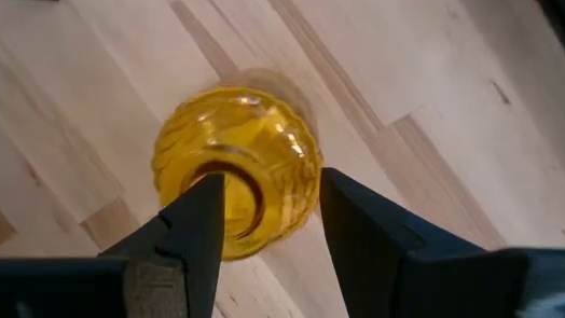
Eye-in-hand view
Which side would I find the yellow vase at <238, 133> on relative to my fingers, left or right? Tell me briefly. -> For alignment with the yellow vase at <238, 133>, the direction of travel is left.
